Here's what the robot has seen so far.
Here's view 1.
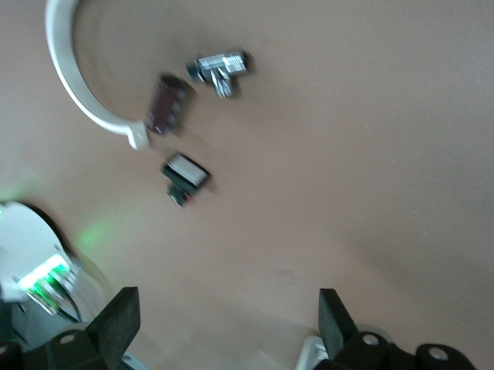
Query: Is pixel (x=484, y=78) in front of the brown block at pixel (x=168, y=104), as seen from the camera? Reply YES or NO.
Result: YES
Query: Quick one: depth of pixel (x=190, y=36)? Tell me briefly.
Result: From the lens, pixel (x=190, y=36) is about 30.5 cm away.
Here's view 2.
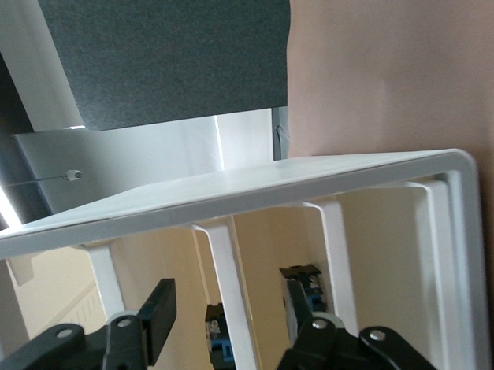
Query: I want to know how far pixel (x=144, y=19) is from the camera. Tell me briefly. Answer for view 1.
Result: Pixel (x=144, y=19) sits 31.5 cm from the camera.
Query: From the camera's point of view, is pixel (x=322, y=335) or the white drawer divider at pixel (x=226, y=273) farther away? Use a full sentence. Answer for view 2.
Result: Between the white drawer divider at pixel (x=226, y=273) and pixel (x=322, y=335), the one lying at greater depth is the white drawer divider at pixel (x=226, y=273).
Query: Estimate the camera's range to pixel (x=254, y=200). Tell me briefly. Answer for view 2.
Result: Pixel (x=254, y=200) is at a depth of 16.6 cm.
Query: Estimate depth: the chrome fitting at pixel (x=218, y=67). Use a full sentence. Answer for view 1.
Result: Measured from the camera, the chrome fitting at pixel (x=218, y=67) is 28.6 cm away.
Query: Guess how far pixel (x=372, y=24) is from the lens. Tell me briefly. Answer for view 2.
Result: The depth of pixel (x=372, y=24) is 27.3 cm.
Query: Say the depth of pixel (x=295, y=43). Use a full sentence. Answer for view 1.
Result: Seen from the camera, pixel (x=295, y=43) lies at a depth of 27.2 cm.
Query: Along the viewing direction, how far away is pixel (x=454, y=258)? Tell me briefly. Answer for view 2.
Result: The camera is separated from pixel (x=454, y=258) by 18.5 cm.
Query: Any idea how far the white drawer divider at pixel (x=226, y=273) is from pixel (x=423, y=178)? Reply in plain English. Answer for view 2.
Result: Straight-line distance, the white drawer divider at pixel (x=226, y=273) to pixel (x=423, y=178): 13.2 cm.
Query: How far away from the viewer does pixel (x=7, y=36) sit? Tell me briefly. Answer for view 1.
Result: Pixel (x=7, y=36) is at a depth of 39.4 cm.
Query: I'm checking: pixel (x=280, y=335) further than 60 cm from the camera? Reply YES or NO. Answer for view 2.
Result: NO
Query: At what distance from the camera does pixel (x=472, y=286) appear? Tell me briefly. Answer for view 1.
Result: The depth of pixel (x=472, y=286) is 31.3 cm.
